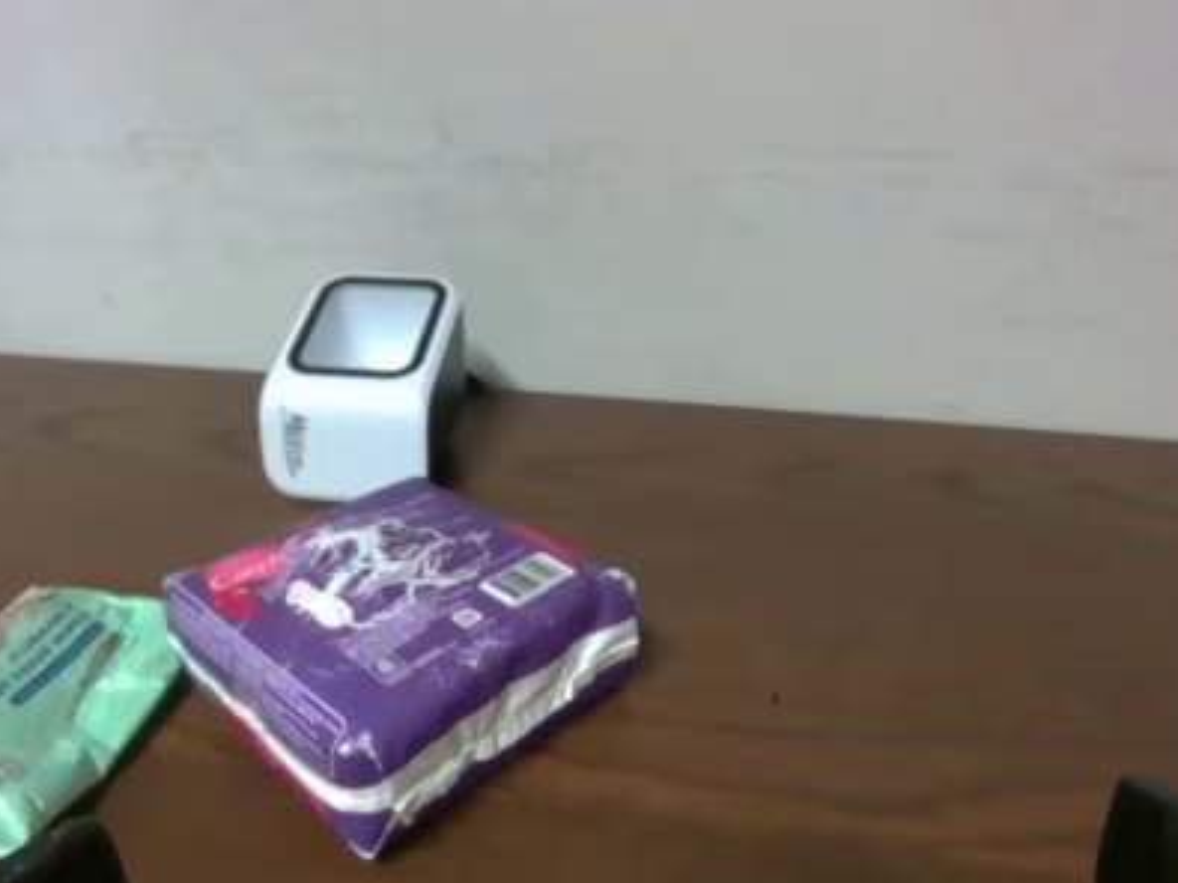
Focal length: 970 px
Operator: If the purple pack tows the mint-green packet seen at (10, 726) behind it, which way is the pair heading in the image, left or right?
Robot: right
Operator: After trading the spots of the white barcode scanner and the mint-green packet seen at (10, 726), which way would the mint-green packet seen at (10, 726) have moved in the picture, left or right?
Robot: right
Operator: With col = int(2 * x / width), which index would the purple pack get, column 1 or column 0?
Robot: column 0
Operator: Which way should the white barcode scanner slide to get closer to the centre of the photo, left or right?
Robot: right
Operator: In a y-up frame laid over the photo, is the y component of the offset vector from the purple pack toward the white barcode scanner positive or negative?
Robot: positive
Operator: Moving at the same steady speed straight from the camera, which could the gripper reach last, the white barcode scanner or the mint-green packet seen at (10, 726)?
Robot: the white barcode scanner
